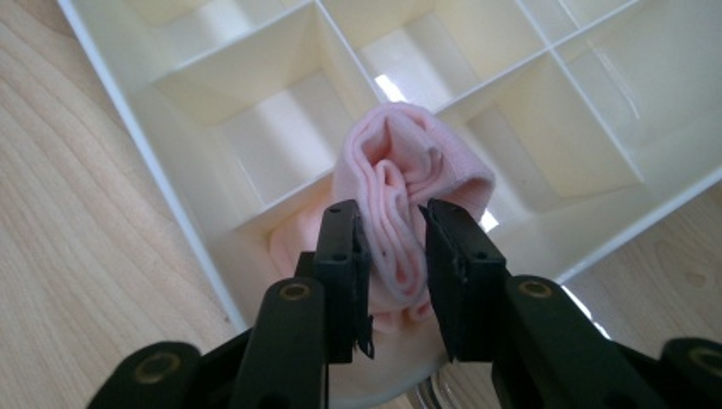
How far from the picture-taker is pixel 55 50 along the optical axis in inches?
6.84

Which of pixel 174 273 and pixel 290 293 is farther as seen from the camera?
pixel 174 273

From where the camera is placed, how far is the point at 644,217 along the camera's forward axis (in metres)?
0.094

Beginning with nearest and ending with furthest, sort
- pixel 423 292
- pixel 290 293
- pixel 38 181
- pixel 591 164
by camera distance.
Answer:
1. pixel 290 293
2. pixel 423 292
3. pixel 591 164
4. pixel 38 181

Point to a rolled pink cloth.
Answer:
(407, 183)

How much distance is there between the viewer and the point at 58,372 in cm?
15.4

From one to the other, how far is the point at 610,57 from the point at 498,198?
90 mm

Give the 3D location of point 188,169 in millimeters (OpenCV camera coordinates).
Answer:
(-52, -10, 111)

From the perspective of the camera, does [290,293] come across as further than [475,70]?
No

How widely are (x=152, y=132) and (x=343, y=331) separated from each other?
0.073 meters

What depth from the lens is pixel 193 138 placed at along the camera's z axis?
0.139 m

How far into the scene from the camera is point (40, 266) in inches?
6.28

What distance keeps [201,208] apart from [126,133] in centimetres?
9.8

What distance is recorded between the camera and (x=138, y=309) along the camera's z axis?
0.159 m

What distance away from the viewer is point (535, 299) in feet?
0.211

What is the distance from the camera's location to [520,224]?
0.168 m

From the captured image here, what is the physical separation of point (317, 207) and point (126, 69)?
2.82 inches

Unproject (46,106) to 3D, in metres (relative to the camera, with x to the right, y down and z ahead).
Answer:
(-0.145, -0.045, 0.170)
